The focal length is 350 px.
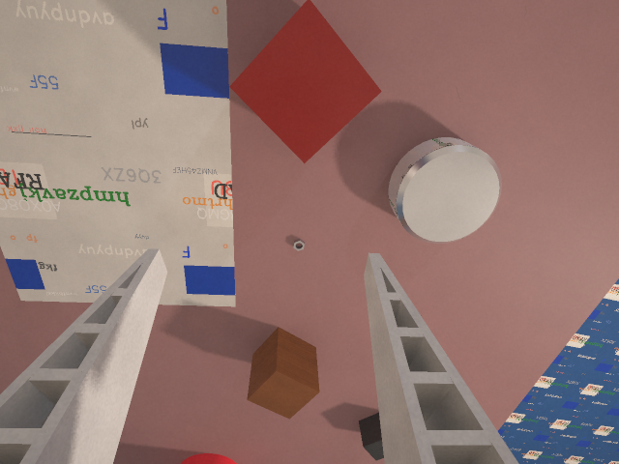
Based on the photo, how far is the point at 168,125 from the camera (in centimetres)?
27.8

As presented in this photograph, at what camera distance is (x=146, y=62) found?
257 mm

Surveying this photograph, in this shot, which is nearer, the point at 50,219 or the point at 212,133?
the point at 212,133

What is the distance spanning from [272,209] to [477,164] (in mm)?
171

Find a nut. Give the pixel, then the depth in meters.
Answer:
(301, 246), 0.331 meters

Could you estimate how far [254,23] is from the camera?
24.9 cm

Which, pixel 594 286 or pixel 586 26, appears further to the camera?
pixel 594 286

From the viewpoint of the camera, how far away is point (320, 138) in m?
0.224

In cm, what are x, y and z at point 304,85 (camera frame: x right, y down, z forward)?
(-0.3, -8.7, 20.9)

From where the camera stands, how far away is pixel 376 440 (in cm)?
42.5

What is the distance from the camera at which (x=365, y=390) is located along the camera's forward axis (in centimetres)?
43.2

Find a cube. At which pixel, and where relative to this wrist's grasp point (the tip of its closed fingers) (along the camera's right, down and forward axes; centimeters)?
(371, 436), offset (9.0, 24.2, 32.6)

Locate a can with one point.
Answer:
(444, 189)

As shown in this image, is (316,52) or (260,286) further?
(260,286)

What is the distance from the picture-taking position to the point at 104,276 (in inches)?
13.38

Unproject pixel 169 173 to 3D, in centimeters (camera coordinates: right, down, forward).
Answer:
(-11.7, -4.9, 29.6)

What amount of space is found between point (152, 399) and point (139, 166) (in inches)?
11.46

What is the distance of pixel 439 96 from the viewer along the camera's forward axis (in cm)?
27.7

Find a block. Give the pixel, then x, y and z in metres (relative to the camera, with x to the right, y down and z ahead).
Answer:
(306, 83), at (-0.002, -0.088, 0.209)

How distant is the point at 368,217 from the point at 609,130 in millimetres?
212

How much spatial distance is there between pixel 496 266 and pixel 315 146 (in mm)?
242
